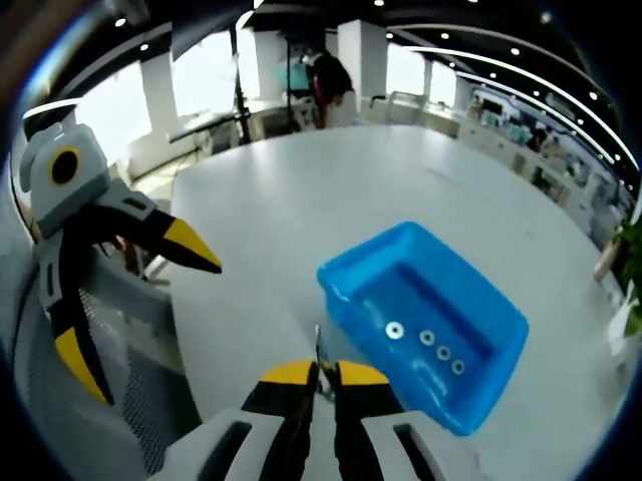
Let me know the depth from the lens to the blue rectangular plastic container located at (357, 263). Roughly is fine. Looks like 19 cm.
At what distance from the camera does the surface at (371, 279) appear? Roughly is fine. 22 cm or so.
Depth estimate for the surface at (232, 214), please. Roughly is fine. The depth is 32 cm.
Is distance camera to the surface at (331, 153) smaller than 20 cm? no
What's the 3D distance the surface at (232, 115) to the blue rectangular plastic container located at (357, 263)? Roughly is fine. Estimated: 76 cm.
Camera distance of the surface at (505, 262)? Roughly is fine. Roughly 24 cm.
